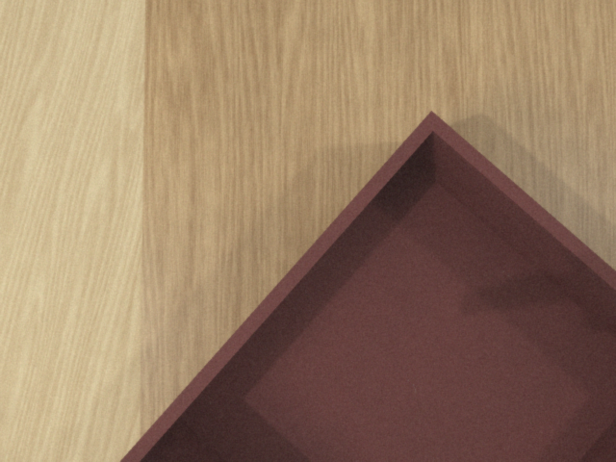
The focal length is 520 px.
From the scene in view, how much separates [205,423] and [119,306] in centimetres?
8.8

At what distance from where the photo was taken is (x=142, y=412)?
31.8 centimetres

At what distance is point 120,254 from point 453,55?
0.787 ft

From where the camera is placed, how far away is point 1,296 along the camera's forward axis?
0.322 metres

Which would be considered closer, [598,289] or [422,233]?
[598,289]

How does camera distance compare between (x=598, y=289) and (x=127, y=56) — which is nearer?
(x=598, y=289)

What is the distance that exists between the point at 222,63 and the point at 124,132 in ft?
0.245

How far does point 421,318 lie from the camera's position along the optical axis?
315 millimetres

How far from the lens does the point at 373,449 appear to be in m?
0.313

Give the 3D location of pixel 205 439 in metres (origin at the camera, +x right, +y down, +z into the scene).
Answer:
(-0.062, 0.125, 0.314)

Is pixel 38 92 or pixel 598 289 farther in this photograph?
pixel 38 92

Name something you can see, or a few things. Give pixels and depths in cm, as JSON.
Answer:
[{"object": "bin", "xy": [417, 334], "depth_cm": 31.5}]

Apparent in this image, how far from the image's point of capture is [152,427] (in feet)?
0.809

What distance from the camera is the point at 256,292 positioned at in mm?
320

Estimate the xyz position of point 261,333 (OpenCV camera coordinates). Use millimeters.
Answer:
(-28, 62, 316)

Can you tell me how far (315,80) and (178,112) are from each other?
87 mm

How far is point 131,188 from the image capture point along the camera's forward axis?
1.062 ft

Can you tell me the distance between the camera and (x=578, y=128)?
0.322 m
